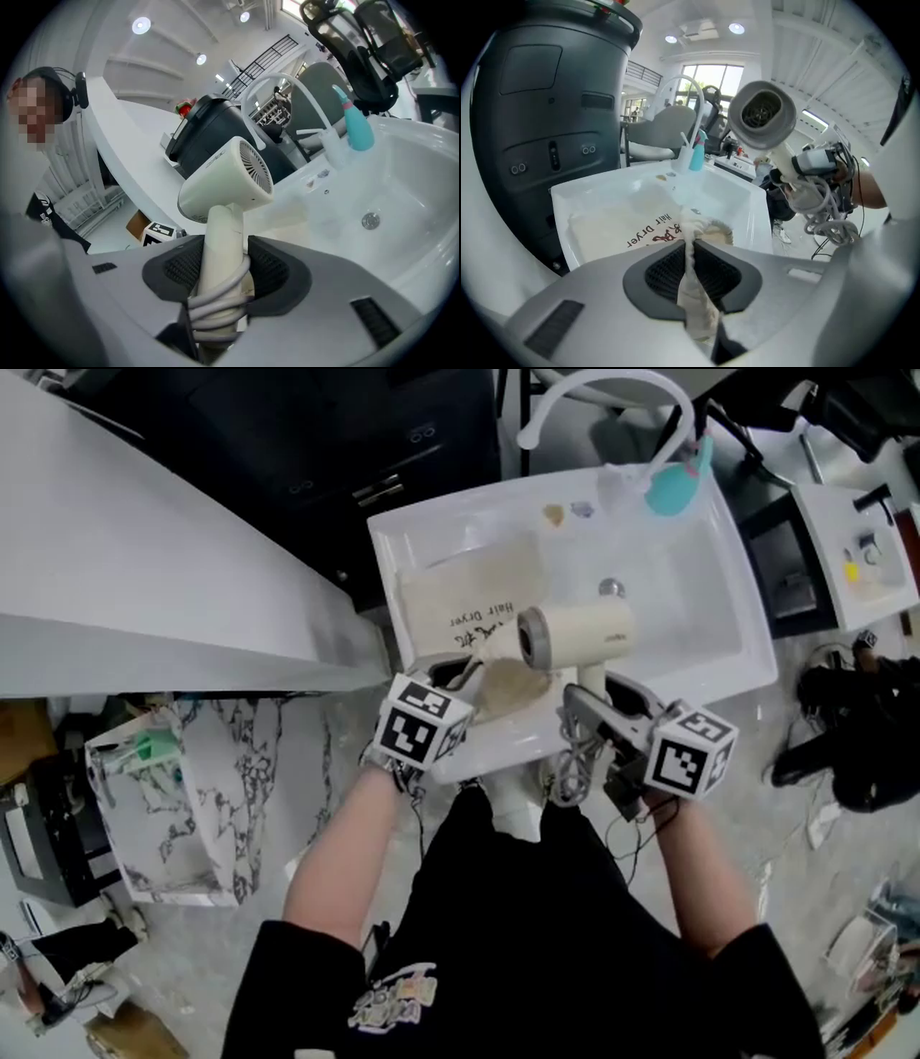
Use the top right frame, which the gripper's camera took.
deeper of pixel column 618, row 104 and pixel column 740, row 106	pixel column 618, row 104
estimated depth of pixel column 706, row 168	62 cm
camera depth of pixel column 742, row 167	121 cm
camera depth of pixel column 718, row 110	112 cm
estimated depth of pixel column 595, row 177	24 cm
